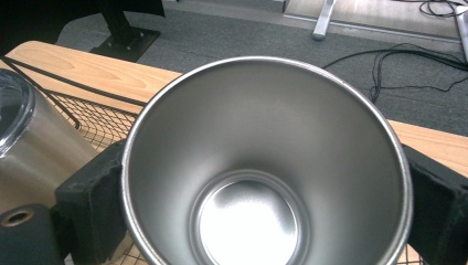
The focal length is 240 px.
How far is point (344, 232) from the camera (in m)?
0.08
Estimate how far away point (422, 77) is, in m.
1.20
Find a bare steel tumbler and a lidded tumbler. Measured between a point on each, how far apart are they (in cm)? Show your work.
Bare steel tumbler: at (265, 166), depth ≈ 11.0 cm
Lidded tumbler: at (25, 144), depth ≈ 11.9 cm
Gap in the image plane ≈ 11.9 cm
Depth gap = 11.9 - 11.0 = 0.9 cm
Total distance = √(gap in the image plane² + depth gap²) = √(11.9² + 0.9²) = 11.9 cm
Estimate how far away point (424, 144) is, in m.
0.28
